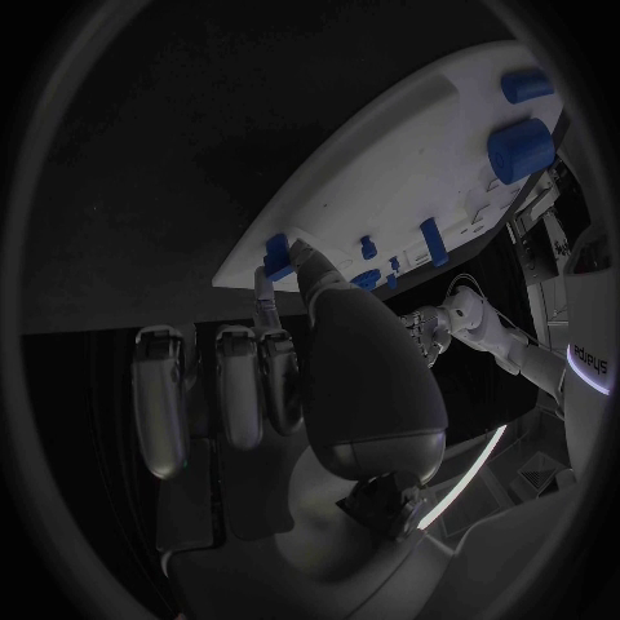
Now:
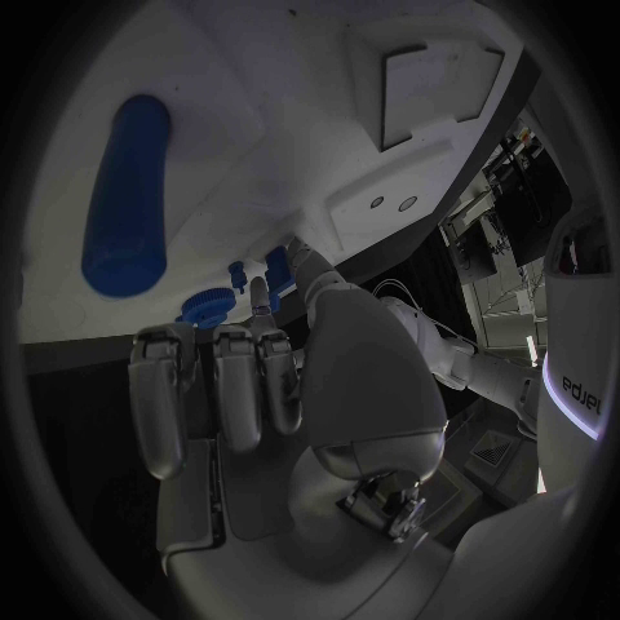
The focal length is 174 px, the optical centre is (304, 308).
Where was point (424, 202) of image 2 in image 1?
[488, 225]
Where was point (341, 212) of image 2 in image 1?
[448, 237]
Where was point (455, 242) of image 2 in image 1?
[521, 239]
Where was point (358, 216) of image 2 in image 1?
[454, 237]
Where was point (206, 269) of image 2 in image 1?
[383, 258]
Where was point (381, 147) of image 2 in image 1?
[472, 222]
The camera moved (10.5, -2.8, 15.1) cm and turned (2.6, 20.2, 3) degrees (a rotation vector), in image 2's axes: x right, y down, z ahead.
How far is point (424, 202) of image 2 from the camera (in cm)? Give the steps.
Match in image 1: (488, 225)
Lens distortion: too large to triangulate
Depth ≈ 16.7 cm
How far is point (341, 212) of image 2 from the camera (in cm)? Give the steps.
Match in image 1: (448, 237)
Lens distortion: too large to triangulate
Depth ≈ 12.8 cm
